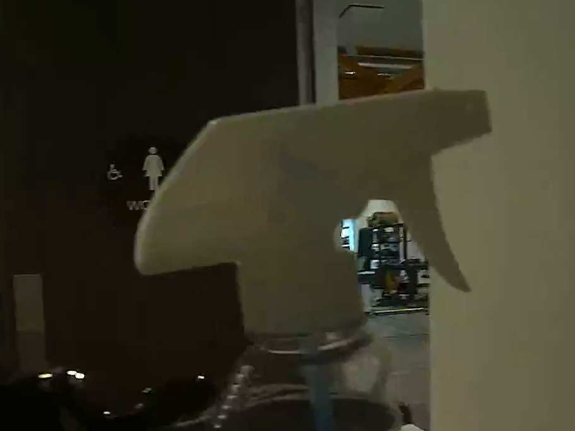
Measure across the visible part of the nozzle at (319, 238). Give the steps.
Physical span ≈ 5.8 cm
Edge pixels: (302, 105), (331, 331)
Span in pixels = √((331 - 302)² + (331 - 105)²) = 228 px
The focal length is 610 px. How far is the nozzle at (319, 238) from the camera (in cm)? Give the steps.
Depth = focal length × physical span / span in pixels = 610 × 5.8 / 228 = 15.5 cm
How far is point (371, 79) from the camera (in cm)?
410.1
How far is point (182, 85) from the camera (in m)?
1.778
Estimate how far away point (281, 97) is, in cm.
186.8
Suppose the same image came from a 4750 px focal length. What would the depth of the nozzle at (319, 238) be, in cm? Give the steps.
Depth = focal length × physical span / span in pixels = 4750 × 5.8 / 228 = 120.8 cm
